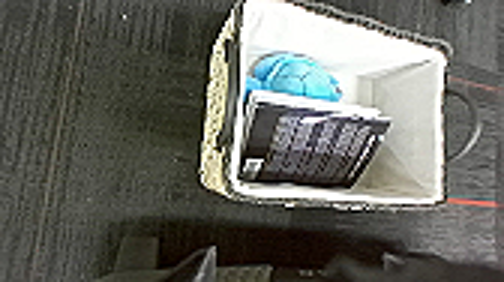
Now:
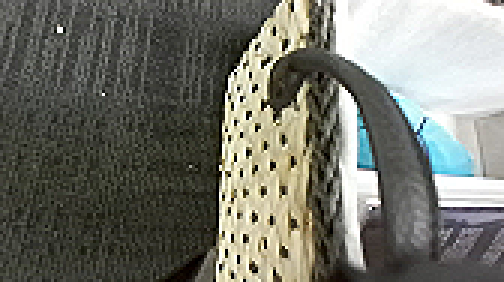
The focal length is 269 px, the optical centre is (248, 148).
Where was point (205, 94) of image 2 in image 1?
[201, 55]
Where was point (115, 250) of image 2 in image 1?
[154, 130]
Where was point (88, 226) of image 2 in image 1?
[141, 117]
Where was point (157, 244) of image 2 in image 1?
[174, 130]
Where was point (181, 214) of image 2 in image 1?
[186, 116]
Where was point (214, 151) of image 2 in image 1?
[204, 87]
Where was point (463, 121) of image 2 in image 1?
[365, 80]
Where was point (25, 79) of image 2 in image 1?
[111, 43]
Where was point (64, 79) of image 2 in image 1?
[128, 44]
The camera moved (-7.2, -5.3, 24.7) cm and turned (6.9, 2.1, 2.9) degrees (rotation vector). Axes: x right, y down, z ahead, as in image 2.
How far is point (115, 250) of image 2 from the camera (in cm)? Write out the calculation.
Same point in image 1: (154, 130)
Lens distortion: small
Corrected for the turn = (154, 130) rotated by (-6.9, -2.1, -2.9) degrees = (143, 168)
Disparity in y = 168 - 250 = -82 px
Pixels from centre = 168 - 148 = 20 px
Depth = (focal length * move down - pixels from centre * move ahead) / disparity = (269 * (-5.3) - 20 * 24.7) / (-82) = (-1425.7 - 494) / (-82) = -1919.7 / (-82) = 23.4 cm
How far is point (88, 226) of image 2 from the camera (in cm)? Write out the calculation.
Same point in image 1: (141, 117)
Lens distortion: small
Corrected for the turn = (141, 117) rotated by (-6.9, -2.1, -2.9) degrees = (129, 155)
Disparity in y = 155 - 226 = -71 px
Pixels from centre = 155 - 148 = 7 px
Depth = (focal length * move down - pixels from centre * move ahead) / disparity = (269 * (-5.3) - 7 * 24.7) / (-71) = (-1425.7 - 172.9) / (-71) = -1598.6 / (-71) = 22.5 cm
